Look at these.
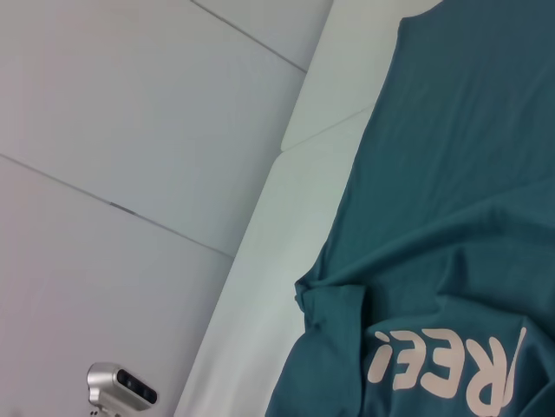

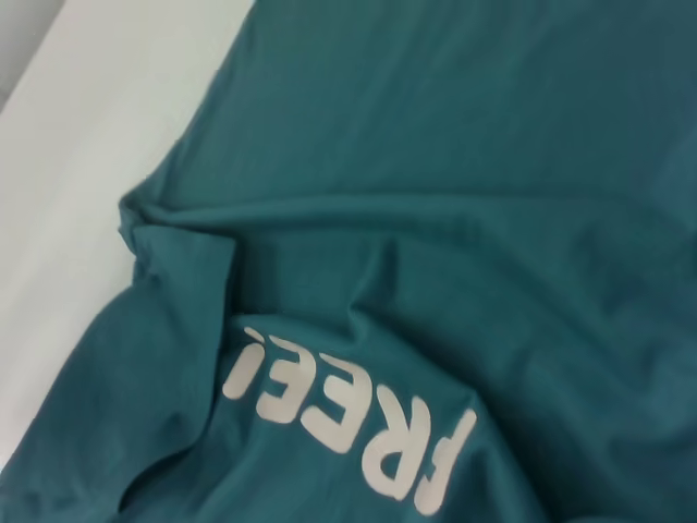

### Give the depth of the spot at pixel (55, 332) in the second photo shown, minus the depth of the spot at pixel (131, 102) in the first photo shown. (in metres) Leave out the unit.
-0.41

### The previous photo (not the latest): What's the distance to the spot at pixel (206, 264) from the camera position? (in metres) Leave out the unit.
0.97

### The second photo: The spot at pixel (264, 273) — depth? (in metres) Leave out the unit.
0.41

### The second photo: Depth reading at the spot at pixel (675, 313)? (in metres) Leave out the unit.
0.26

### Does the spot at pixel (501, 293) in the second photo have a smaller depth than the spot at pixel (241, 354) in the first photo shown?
Yes

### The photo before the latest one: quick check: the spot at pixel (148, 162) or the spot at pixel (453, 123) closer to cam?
spot at pixel (453, 123)

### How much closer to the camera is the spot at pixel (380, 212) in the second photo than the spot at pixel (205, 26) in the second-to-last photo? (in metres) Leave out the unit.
0.64

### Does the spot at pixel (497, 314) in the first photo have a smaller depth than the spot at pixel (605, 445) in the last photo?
No

